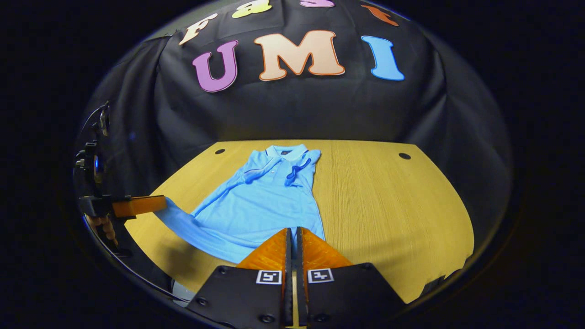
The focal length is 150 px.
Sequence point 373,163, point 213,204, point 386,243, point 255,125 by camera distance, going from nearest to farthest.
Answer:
point 386,243, point 213,204, point 373,163, point 255,125

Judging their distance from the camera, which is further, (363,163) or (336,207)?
(363,163)

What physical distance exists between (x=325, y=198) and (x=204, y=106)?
0.731m

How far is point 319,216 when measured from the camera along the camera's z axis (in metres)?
0.301

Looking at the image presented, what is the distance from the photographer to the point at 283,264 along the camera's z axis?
7.6 centimetres

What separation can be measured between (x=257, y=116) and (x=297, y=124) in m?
0.195

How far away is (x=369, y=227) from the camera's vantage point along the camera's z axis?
25.8cm

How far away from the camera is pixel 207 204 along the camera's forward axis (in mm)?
352

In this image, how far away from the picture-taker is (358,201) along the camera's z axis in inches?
12.98

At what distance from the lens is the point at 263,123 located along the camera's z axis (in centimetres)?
66.7

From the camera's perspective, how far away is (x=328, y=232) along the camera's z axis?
26.8 cm

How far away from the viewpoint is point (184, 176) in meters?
0.501

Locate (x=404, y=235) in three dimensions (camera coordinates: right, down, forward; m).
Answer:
(0.244, 0.167, 0.212)

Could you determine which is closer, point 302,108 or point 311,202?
point 311,202

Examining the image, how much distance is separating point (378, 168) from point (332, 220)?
278mm

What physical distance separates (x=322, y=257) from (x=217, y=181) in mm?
466

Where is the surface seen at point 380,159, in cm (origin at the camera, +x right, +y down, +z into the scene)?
(32.8, -3.8, 47.8)

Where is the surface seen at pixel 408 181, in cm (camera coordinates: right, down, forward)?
(36.8, 4.7, 35.3)

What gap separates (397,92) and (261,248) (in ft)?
2.405

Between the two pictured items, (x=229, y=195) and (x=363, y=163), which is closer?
(x=229, y=195)

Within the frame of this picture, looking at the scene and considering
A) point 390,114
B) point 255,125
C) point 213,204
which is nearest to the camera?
point 213,204

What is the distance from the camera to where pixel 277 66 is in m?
0.457

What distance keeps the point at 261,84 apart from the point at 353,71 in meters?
0.398
